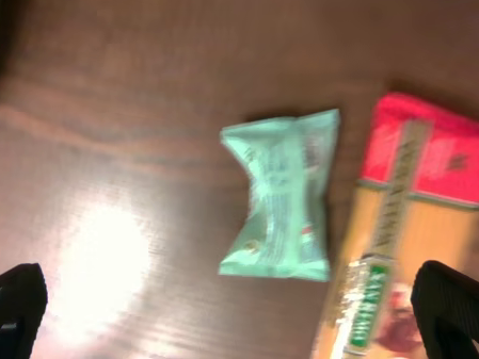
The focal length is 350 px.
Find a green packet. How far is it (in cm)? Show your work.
Position in the image: (282, 146)
Edge pixels: (270, 276), (280, 117)
Apparent size = sqrt((280 - 270)^2 + (276 - 117)^2) = 159 px
Real size ≈ 12.2 cm
Distance = focal length * real size / apparent size = 350 * 12.2 / 159 = 26.9 cm
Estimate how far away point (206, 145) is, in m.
0.29
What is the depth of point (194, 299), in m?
0.31
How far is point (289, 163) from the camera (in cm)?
24.2
